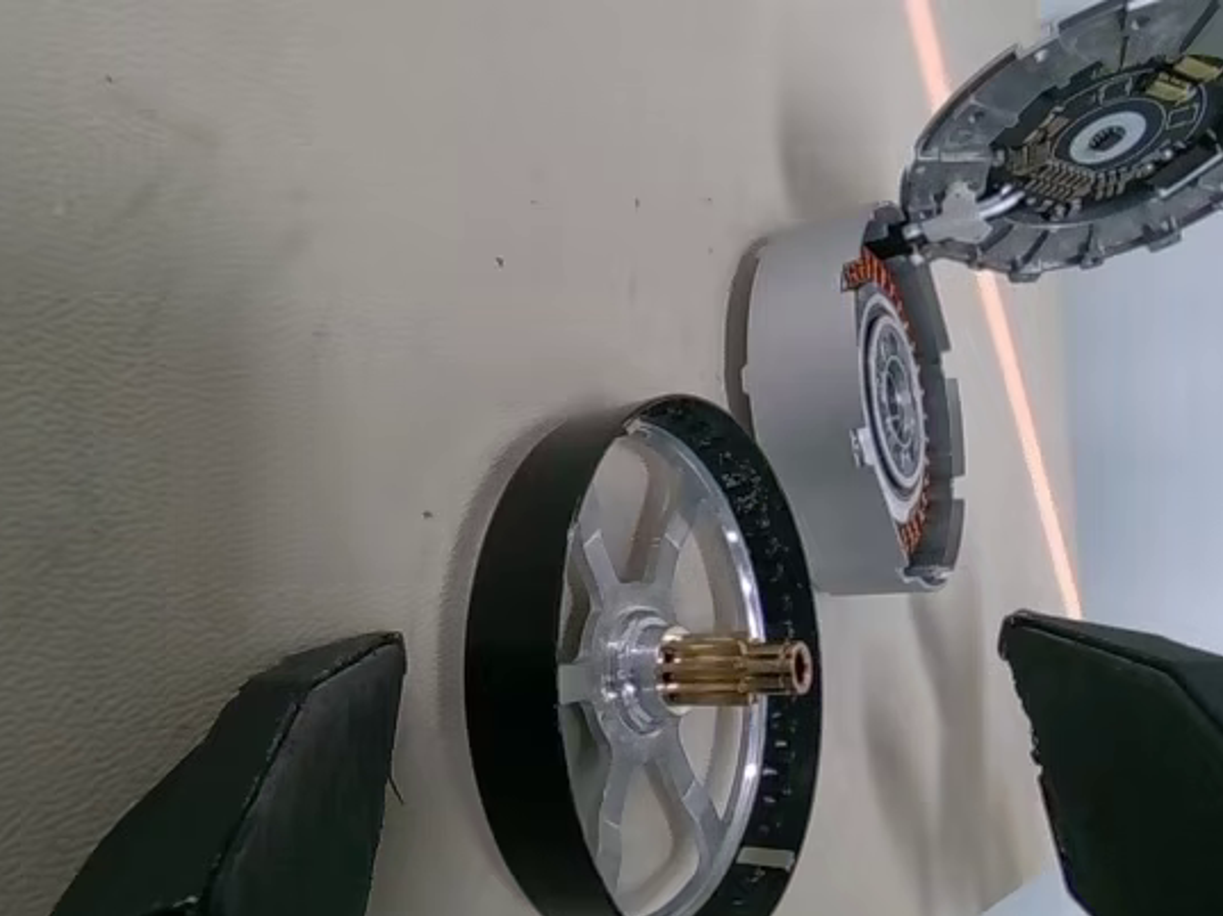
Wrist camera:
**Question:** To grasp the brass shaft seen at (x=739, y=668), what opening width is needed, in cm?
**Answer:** 1.0 centimetres

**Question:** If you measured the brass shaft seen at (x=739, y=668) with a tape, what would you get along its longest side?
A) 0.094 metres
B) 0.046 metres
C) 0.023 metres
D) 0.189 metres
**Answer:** C

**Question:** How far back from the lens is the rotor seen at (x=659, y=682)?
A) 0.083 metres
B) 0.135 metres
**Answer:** B

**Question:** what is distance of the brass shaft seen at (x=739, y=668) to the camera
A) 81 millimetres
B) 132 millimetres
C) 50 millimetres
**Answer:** B

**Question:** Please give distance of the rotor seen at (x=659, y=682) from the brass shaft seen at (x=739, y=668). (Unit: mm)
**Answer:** 12 millimetres

